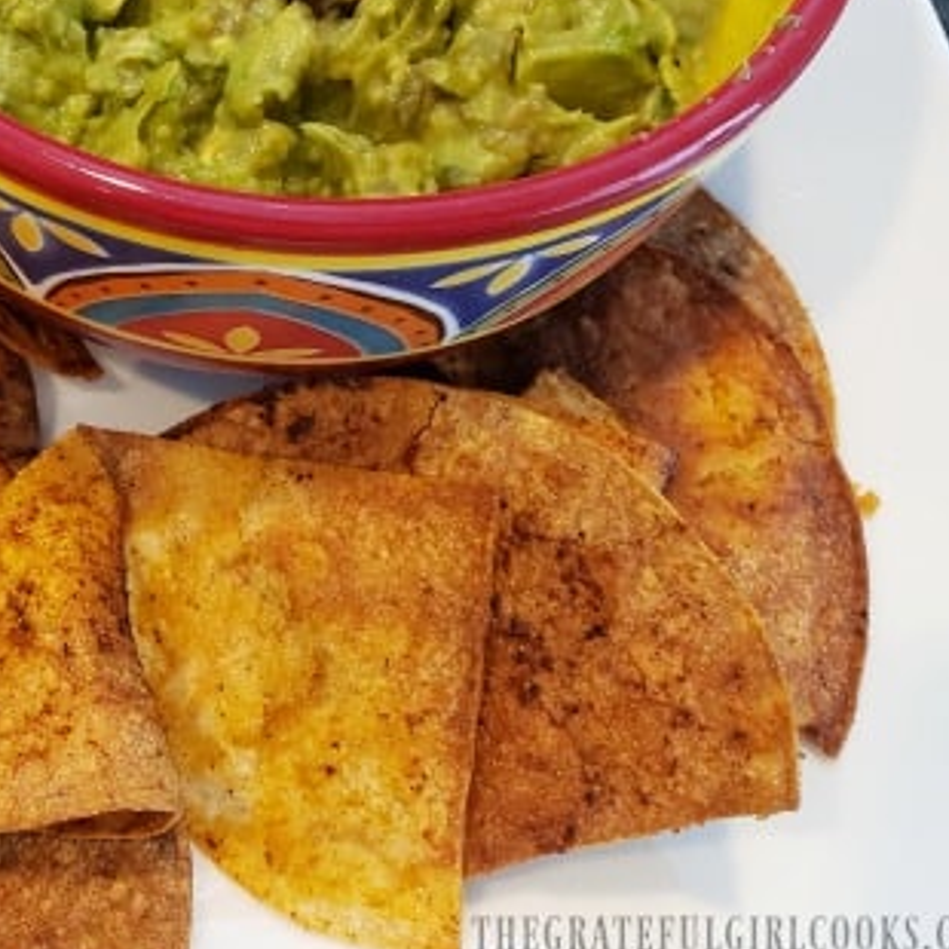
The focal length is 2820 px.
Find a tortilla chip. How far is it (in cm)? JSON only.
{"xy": [567, 622], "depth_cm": 34.8}
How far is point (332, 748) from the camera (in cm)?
34.2
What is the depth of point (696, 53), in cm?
35.8
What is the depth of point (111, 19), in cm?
35.1
